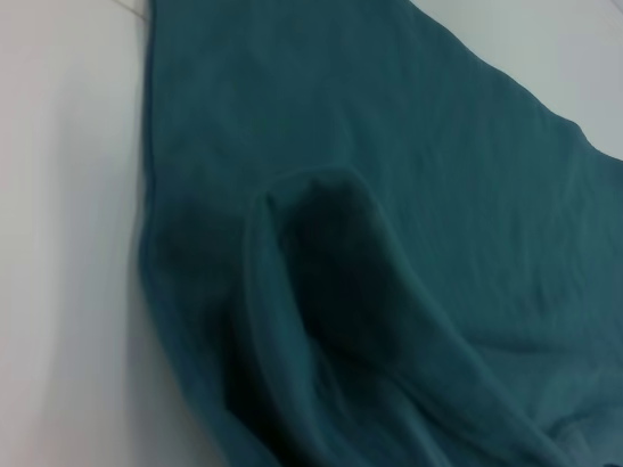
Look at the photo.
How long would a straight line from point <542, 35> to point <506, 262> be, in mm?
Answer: 362 mm
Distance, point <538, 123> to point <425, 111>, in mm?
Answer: 169 mm
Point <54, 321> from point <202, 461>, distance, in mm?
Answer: 66 mm
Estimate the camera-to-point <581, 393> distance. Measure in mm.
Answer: 417 mm
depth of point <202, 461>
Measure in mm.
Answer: 228 mm
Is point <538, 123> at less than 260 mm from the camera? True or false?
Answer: false
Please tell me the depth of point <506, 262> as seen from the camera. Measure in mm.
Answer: 437 mm
